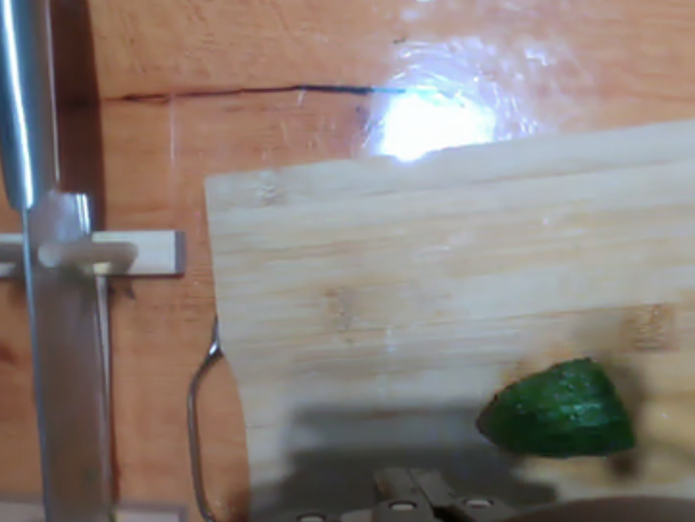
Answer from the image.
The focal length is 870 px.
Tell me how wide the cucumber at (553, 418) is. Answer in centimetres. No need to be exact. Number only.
3
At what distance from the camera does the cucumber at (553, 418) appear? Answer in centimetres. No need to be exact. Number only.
33
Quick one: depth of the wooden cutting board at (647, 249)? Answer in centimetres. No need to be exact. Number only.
36
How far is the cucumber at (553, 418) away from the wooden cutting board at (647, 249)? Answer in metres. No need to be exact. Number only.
0.08
